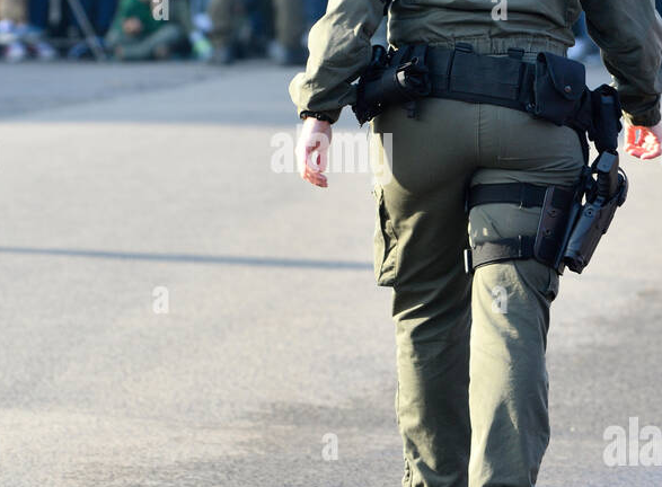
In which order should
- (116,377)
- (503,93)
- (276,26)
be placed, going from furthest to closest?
(276,26), (116,377), (503,93)

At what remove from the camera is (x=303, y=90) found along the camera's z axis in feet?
17.8

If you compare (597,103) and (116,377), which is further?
(116,377)

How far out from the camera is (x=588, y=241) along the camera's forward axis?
18.0ft

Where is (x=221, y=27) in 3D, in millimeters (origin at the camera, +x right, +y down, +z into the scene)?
(-787, -1555, 18199)

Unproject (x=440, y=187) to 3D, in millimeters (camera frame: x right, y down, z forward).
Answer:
(239, -122, 5518)

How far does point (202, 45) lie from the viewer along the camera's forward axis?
18.9m

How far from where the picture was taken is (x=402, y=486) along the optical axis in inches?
253

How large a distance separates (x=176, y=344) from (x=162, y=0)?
35.3 ft

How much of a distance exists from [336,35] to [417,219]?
1.54 ft

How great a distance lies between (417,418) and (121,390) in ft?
6.64

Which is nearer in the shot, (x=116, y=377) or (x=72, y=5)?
(x=116, y=377)

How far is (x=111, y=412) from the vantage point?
7266mm

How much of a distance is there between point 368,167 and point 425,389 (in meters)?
7.29

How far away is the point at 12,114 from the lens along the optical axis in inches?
587

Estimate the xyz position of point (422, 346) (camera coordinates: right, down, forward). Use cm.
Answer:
(21, 23, 570)

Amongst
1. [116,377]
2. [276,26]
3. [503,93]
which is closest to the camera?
[503,93]

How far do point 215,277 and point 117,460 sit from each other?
2944 mm

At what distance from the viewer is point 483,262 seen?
5505 millimetres

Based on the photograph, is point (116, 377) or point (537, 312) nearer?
point (537, 312)

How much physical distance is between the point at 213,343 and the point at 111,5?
11.4m

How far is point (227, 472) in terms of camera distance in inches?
258

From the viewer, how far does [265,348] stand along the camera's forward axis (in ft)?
27.2
